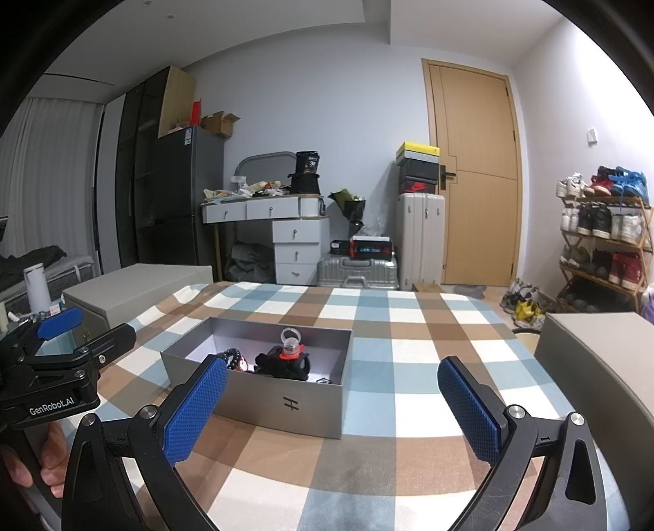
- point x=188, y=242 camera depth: 181 centimetres.
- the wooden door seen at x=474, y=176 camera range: 179 centimetres.
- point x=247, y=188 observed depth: 173 centimetres.
